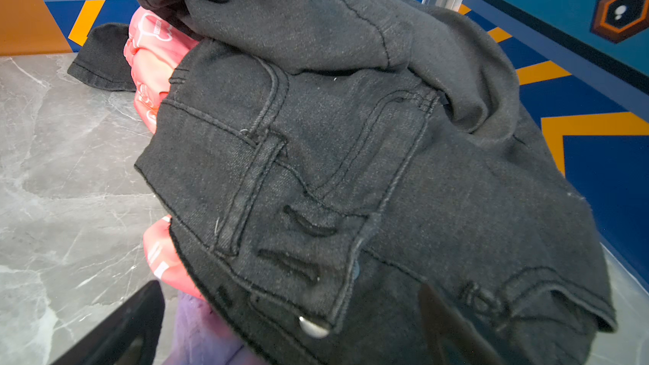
1. Horizontally in the image, is the lavender cloth at (209, 357) on the left or the right of the garment at (346, 166)?
Left.
2. Would the fingertips go beyond being level with the garment at (346, 166) if the gripper moved 100 mm the way it points? (Y/N)
Y.
3. With the lavender cloth at (209, 357) as the reference, is the garment at (346, 166) down or up on screen?
Up.
